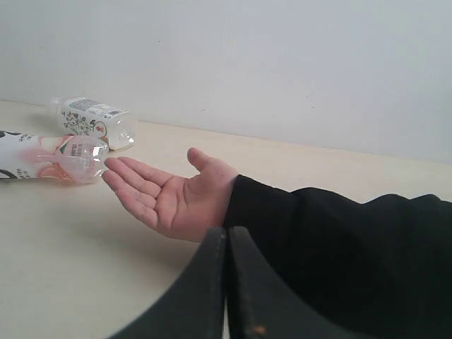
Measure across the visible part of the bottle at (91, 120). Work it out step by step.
Real span ≈ 16.7 cm
Endpoints: (50, 107), (134, 135)
Span in pixels = √((134 − 50)² + (135 − 107)²) = 89 px
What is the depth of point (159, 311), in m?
0.068
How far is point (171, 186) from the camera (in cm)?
33.3
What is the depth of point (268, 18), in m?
0.600
